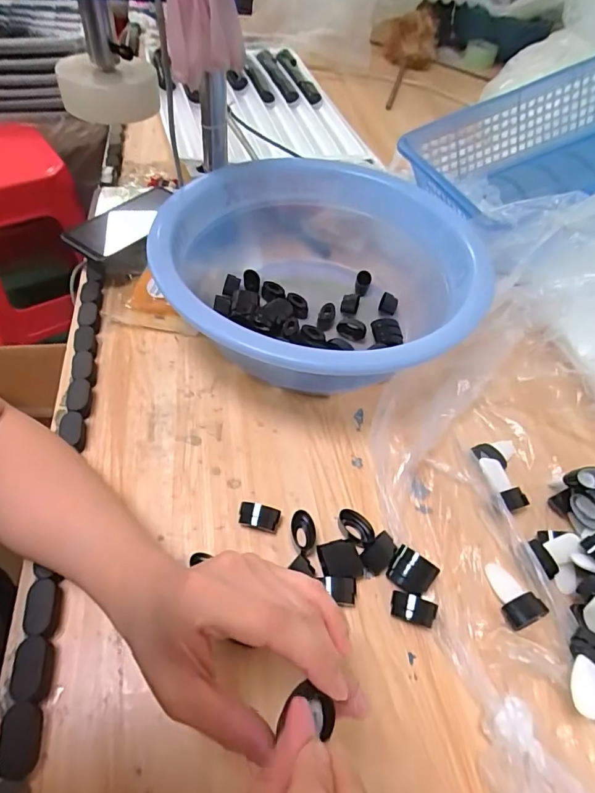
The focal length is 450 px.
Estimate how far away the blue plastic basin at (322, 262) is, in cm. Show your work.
Edges: (150, 271), (494, 271)
Physical size ≈ 38.4 cm
Size in pixels = 494 - 150 = 344 px
Depth = focal length × physical size / size in pixels = 450 × 38.4 / 344 = 50.2 cm
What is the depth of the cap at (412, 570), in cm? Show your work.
Edges: (391, 559), (431, 585)
Physical size ≈ 3.8 cm
Size in pixels = √((431 - 391)² + (585 - 559)²) = 48 px
Depth = focal length × physical size / size in pixels = 450 × 3.8 / 48 = 35.6 cm
